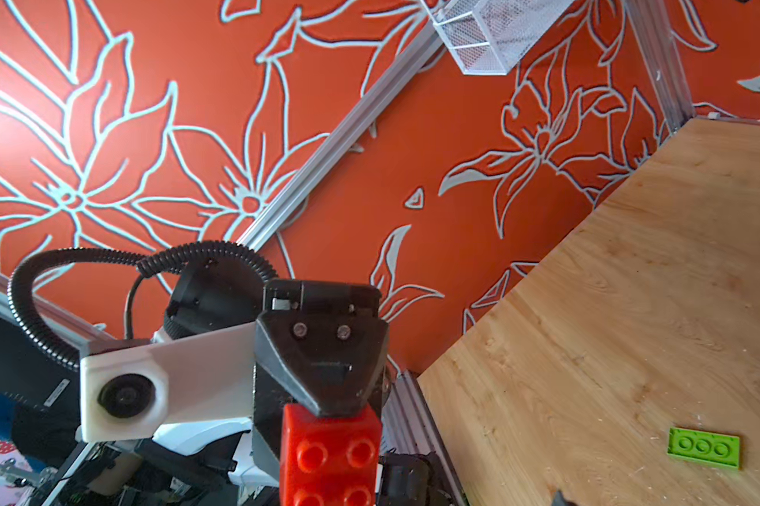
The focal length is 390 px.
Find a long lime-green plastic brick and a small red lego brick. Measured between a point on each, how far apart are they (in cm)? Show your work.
Long lime-green plastic brick: pixel (707, 448), depth: about 42.6 cm
Small red lego brick: pixel (331, 448), depth: about 12.4 cm
Offset across the image: about 37.2 cm
Depth offset = 42.6 - 12.4 = 30.2 cm
Total distance = sqrt(offset across the image^2 + depth offset^2) = sqrt(37.2^2 + 30.2^2) = 47.9 cm
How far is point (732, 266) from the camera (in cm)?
53.0
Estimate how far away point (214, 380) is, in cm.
19.1
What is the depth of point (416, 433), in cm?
74.2
